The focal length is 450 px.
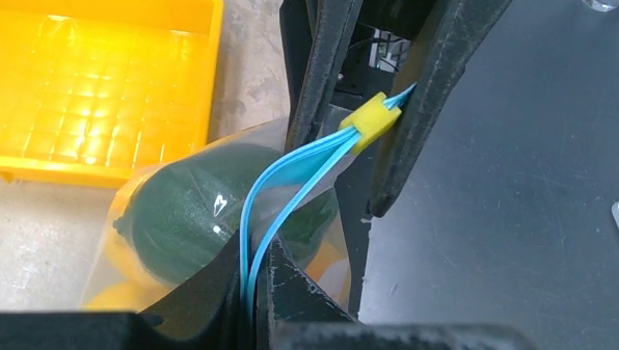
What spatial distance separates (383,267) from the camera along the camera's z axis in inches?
18.33

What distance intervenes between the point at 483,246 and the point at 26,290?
45.8 centimetres

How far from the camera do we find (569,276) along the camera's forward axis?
0.505m

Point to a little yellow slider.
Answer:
(373, 114)

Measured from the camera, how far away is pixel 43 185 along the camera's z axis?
43.3 centimetres

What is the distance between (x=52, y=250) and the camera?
1.344 feet

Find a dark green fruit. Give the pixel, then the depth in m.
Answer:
(179, 215), 0.164 m

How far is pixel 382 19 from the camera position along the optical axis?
16.7cm

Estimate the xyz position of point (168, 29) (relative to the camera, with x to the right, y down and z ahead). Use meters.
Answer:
(-0.176, -0.181, 0.539)

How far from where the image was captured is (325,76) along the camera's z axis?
0.377ft

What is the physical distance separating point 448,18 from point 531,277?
459 millimetres

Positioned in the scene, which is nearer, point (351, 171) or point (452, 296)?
point (452, 296)

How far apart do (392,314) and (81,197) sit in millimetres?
330

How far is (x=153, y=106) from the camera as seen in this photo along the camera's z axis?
49.4cm

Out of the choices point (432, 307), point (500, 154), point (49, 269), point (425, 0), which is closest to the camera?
point (425, 0)

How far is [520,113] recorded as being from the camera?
592 mm

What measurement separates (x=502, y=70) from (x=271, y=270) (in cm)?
60.9

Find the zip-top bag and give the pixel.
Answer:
[111, 262]

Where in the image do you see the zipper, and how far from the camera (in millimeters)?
(293, 168), 116 millimeters

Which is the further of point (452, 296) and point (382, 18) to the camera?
point (452, 296)

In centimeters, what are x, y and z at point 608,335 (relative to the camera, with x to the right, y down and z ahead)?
(31.0, 16.7, 48.6)
